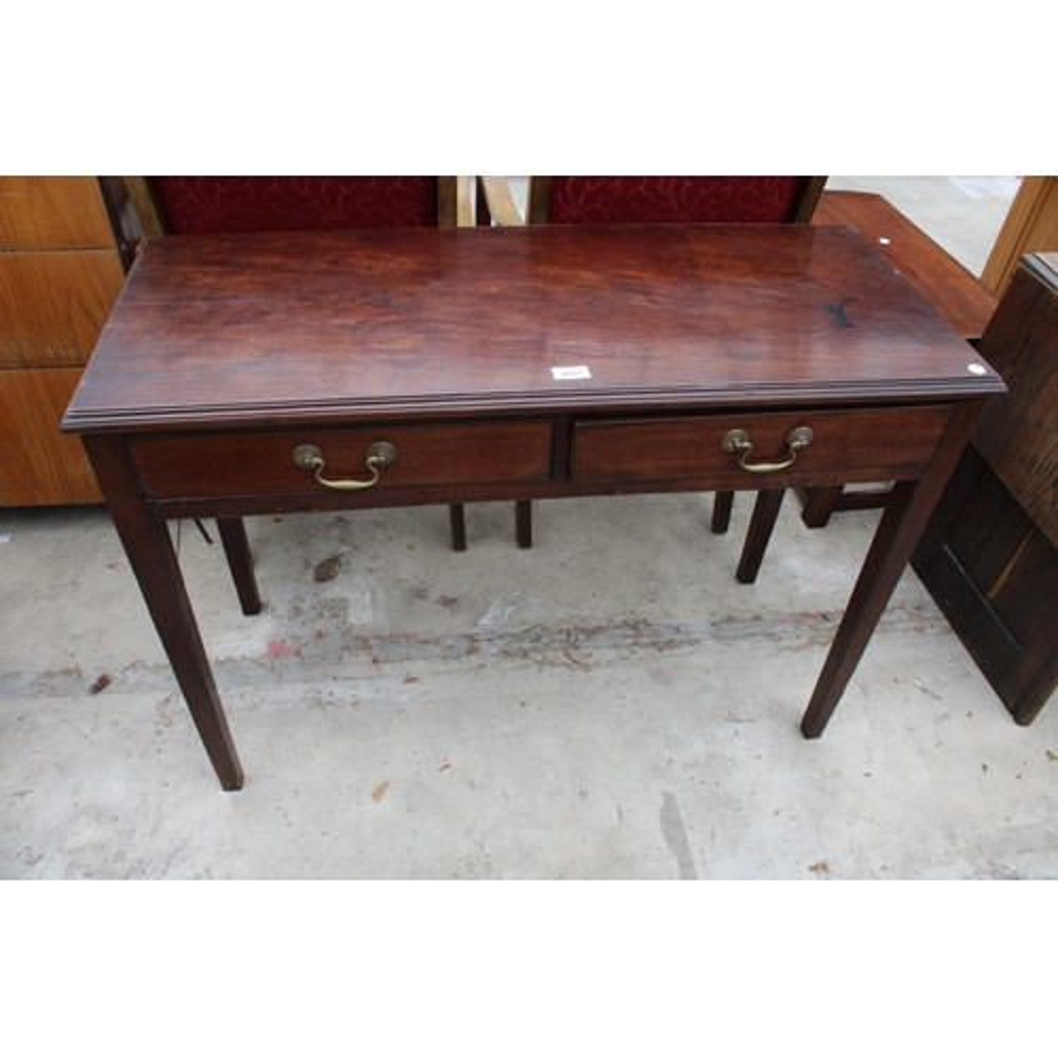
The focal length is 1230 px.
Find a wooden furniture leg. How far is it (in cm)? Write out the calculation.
Pixel: (166, 602)
Opposite edges: (98, 436), (238, 788)
Apparent size = √((238 − 98)² + (788 − 436)²) = 379 px
Actual size ≈ 47.9 cm
Distance = focal length × actual size / apparent size = 1230 × 47.9 / 379 = 155.5 cm
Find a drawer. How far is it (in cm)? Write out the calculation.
Pixel: (341, 458)
Opposite edges: (138, 466), (549, 449)
Apparent size = √((549 − 138)² + (466 − 449)²) = 411 px
Actual size ≈ 49.0 cm
Distance = focal length × actual size / apparent size = 1230 × 49.0 / 411 = 146.6 cm
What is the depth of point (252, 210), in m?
1.80
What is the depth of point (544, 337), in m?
1.54
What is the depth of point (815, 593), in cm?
226.2
